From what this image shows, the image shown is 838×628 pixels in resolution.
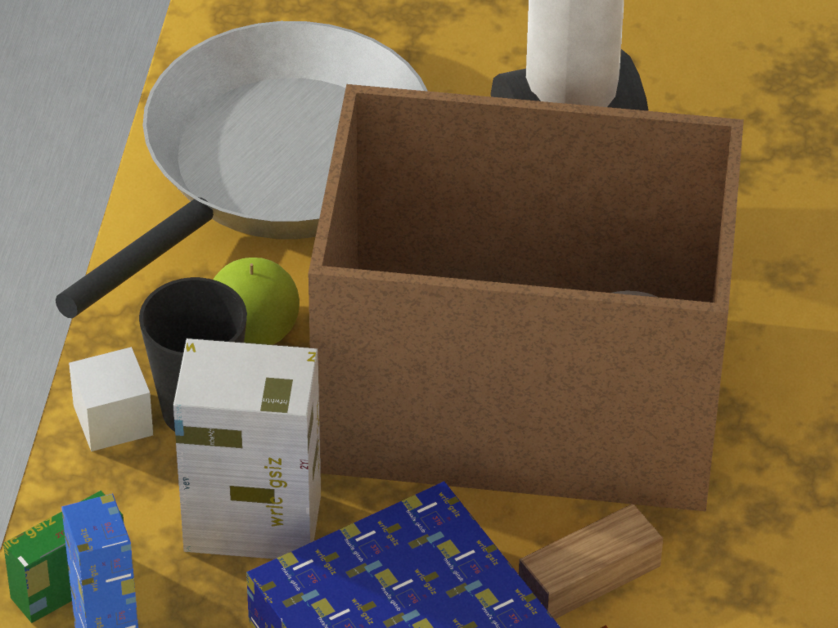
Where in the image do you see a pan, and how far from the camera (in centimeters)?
(248,136), 274.5 centimeters

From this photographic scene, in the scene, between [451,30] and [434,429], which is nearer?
[434,429]

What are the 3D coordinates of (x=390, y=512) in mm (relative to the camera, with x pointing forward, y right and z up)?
(2395, -21, -145)

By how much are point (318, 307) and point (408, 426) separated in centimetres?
13.7

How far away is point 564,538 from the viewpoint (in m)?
2.41

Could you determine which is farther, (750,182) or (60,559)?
(750,182)

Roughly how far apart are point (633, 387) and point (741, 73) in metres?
0.51

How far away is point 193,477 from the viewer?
2379 millimetres

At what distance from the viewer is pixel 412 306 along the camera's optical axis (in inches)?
92.49

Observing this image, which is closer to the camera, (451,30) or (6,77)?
(451,30)

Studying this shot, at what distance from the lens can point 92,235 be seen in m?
3.83

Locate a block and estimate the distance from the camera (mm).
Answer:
(592, 561), 2396 mm

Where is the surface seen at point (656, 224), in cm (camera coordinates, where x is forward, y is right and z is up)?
(252.9, 18.4, 6.9)

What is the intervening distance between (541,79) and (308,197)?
0.892 ft

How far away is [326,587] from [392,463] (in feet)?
0.53

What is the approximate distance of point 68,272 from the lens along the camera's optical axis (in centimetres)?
378.6

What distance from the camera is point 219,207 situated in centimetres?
268.7

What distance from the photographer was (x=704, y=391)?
7.799 feet

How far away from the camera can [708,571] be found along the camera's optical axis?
243.5cm
